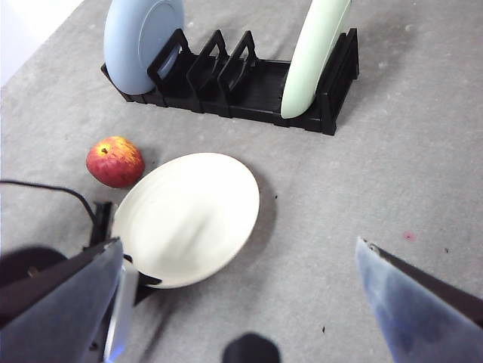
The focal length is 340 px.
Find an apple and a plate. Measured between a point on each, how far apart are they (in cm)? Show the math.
Apple: at (115, 162), depth ≈ 48.0 cm
Plate: at (186, 218), depth ≈ 46.3 cm
Offset in the image plane ≈ 13.0 cm
Depth offset = 48.0 − 46.3 = 1.7 cm
Distance = √(offset in the image plane² + depth offset²) = √(13.0² + 1.7²) = 13.1 cm
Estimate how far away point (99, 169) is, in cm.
48.1
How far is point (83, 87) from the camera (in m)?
0.71
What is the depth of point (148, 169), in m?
0.54
